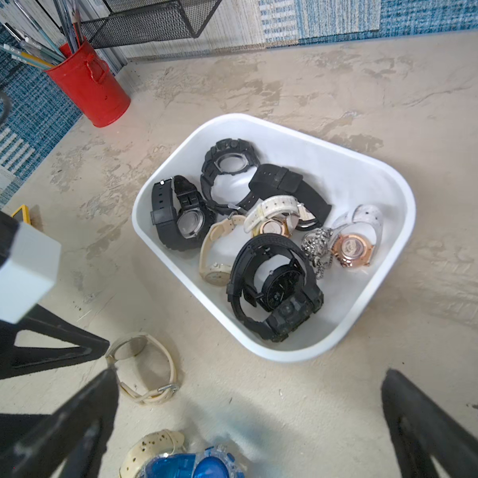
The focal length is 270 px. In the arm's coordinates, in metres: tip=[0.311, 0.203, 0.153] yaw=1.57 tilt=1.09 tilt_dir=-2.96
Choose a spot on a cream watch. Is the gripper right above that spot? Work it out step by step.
Cream watch: pixel (216, 273)
Where the gripper would land: (311, 413)
Error right in the image ≈ -0.075 m
Error up in the image ≈ 0.108 m
Image right, in the arm's axes = (cos(yaw), sin(yaw)) = (cos(1.57), sin(1.57)) = (0.001, 1.000)
Image up, in the arm's axes = (-sin(yaw), cos(yaw)) = (-1.000, 0.001)
Move = error right · image right + error up · image up = -0.075 · (0.001, 1.000) + 0.108 · (-1.000, 0.001) = (-0.108, -0.075) m
Goal = tip + move = (0.311, 0.203) + (-0.108, -0.075) = (0.203, 0.128) m
Length of the move = √((-0.108)² + (-0.075)²) = 0.131 m
Lined up (within 0.02 m)? 0.131 ≥ 0.02, so no
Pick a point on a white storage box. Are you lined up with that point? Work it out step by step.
White storage box: pixel (351, 180)
Where the gripper would land: (311, 413)
Error right in the image ≈ 0.062 m
Error up in the image ≈ 0.165 m
Image right, in the arm's axes = (cos(yaw), sin(yaw)) = (cos(1.57), sin(1.57)) = (0.001, 1.000)
Image up, in the arm's axes = (-sin(yaw), cos(yaw)) = (-1.000, 0.001)
Move = error right · image right + error up · image up = 0.062 · (0.001, 1.000) + 0.165 · (-1.000, 0.001) = (-0.165, 0.062) m
Goal = tip + move = (0.311, 0.203) + (-0.165, 0.062) = (0.146, 0.265) m
Length of the move = √((-0.165)² + 0.062²) = 0.176 m
Lined up (within 0.02 m)? 0.176 ≥ 0.02, so no
